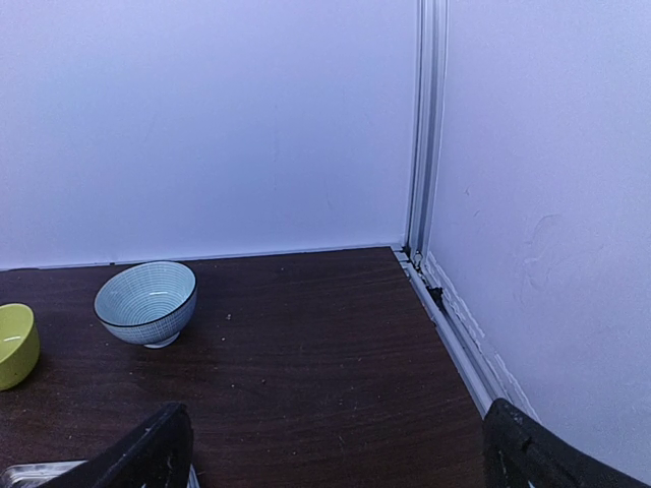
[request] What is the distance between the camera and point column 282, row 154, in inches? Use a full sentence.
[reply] The z-distance from the camera to point column 282, row 154 is 18 in.
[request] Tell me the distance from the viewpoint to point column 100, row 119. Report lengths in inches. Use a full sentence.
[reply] Point column 100, row 119 is at a depth of 15 in.
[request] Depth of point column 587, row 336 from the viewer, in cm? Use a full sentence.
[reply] Along the camera's viewing axis, point column 587, row 336 is 21 cm out.
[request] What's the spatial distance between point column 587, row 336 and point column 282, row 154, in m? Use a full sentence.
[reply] The straight-line distance between point column 587, row 336 and point column 282, row 154 is 0.40 m.
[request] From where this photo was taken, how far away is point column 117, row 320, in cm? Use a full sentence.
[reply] Looking through the camera, point column 117, row 320 is about 30 cm away.
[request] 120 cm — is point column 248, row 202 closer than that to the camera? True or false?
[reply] true
